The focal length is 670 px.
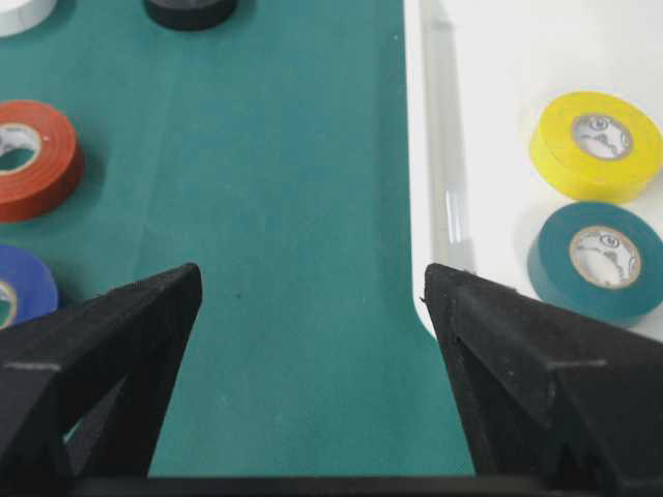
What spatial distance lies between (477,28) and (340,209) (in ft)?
0.609

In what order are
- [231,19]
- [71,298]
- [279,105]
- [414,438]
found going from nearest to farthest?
[414,438] → [71,298] → [279,105] → [231,19]

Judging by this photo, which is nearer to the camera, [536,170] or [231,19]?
[536,170]

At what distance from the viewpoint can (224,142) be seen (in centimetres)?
40.1

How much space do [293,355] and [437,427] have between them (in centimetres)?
7.7

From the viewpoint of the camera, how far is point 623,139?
1.315 ft

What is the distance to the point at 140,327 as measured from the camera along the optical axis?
0.384 ft

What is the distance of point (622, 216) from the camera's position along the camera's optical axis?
0.366m

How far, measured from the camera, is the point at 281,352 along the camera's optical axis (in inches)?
13.06

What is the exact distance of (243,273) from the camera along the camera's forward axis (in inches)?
13.95

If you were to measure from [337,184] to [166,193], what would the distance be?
0.318ft

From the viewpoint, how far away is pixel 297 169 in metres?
0.394

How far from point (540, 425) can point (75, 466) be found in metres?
0.077

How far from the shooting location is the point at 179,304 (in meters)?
0.139

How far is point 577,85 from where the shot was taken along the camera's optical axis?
44.5 centimetres

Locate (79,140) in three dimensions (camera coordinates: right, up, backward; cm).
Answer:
(-14.6, 7.0, -39.6)

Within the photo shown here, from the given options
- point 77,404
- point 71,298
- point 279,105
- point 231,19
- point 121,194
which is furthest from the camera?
point 231,19

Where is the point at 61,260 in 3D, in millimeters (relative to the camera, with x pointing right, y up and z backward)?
(-139, -1, -352)

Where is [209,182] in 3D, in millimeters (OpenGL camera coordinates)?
(-67, 43, -385)

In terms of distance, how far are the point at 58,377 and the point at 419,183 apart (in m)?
0.271

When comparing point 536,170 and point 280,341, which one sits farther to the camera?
point 536,170

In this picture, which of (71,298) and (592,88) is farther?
(592,88)
